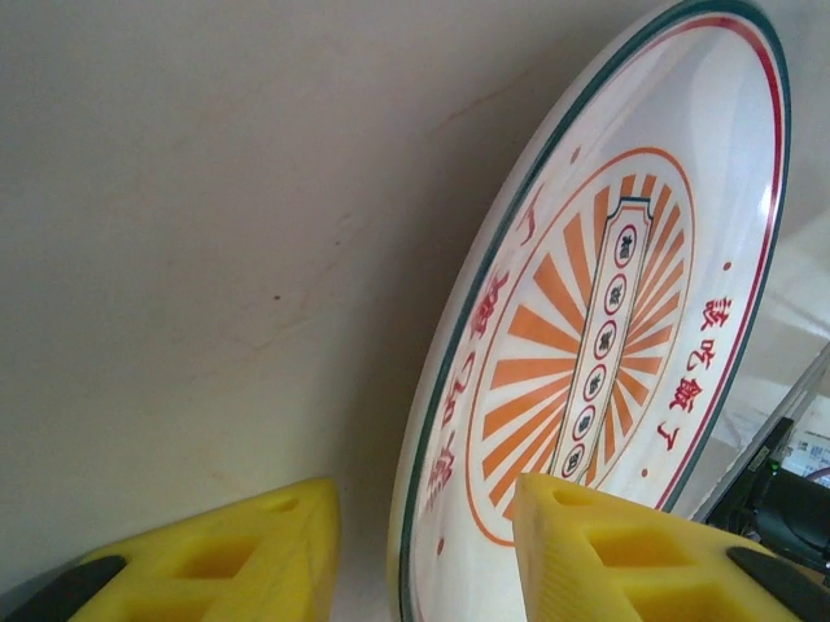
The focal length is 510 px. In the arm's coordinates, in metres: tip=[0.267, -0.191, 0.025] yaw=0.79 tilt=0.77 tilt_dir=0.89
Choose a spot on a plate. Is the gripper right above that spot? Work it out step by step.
Plate: pixel (594, 327)
Spot straight below the gripper: (391, 476)
Gap right in the image: about 0.075 m
Gap up in the image: about 0.008 m
Image right, in the arm's axes = (cos(yaw), sin(yaw)) = (cos(0.79), sin(0.79)) = (0.704, 0.710)
Image up, in the arm's axes = (-sin(yaw), cos(yaw)) = (-0.710, 0.704)
Move = gap right * image right + gap up * image up = 0.075 * (0.704, 0.710) + 0.008 * (-0.710, 0.704) = (0.047, 0.059) m
Target = tip + move = (0.267, -0.191) + (0.047, 0.059) = (0.314, -0.132) m
Distance to move = sqrt(0.047^2 + 0.059^2) = 0.075 m
Lined up (within 0.02 m)? 0.075 >= 0.02, so no
